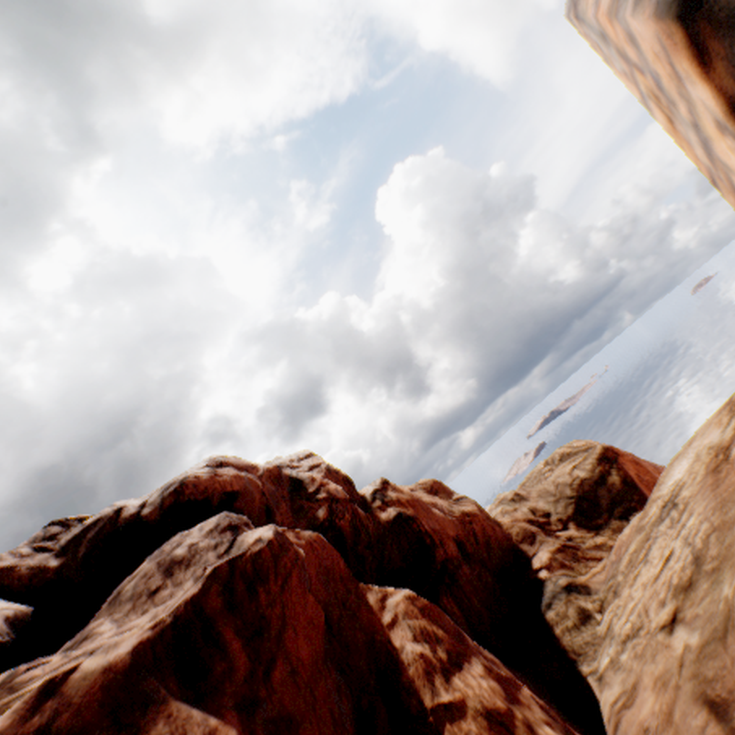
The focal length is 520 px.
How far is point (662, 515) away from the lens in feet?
45.6

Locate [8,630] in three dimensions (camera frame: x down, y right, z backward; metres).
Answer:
(4.48, -6.16, -9.02)

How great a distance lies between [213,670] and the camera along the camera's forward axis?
7.41 meters

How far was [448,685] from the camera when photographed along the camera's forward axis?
10236 millimetres

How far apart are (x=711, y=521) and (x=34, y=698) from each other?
12239 mm

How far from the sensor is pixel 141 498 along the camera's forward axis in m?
13.4

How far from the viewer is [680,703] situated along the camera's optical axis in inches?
385

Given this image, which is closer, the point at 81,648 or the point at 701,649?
the point at 81,648

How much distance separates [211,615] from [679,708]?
27.7ft

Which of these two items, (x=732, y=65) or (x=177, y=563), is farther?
(x=177, y=563)

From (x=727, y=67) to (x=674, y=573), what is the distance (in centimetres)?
1182

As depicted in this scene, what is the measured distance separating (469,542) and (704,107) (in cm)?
1886

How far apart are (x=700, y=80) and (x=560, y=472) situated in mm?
25588

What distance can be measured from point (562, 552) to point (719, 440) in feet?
30.6

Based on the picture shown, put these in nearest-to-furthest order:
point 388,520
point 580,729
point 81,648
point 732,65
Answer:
point 732,65, point 81,648, point 580,729, point 388,520

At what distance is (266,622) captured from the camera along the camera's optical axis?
28.6 feet

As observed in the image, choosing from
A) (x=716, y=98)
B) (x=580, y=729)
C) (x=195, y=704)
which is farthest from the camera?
(x=580, y=729)

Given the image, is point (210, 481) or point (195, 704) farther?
point (210, 481)

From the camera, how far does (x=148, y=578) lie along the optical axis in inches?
379

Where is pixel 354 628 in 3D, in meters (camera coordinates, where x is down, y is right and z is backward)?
(5.79, -0.31, -11.92)

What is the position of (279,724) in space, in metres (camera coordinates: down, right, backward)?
(4.89, -1.22, -7.41)

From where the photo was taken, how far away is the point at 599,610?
15867 millimetres

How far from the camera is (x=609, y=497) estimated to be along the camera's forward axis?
23277 millimetres
